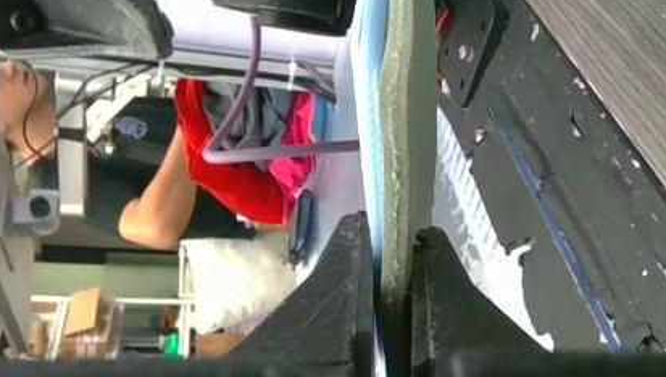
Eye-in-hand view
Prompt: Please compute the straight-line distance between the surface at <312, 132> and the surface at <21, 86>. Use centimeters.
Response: roughly 32.8 cm

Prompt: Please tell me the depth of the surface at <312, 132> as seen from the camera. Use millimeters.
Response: roughly 869 mm

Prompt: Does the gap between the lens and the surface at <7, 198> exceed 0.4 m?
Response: yep

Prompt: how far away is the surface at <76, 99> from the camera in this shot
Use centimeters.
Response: roughly 82.6 cm

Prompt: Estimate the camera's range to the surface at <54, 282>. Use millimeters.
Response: roughly 4600 mm

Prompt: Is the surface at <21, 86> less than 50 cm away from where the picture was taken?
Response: nope

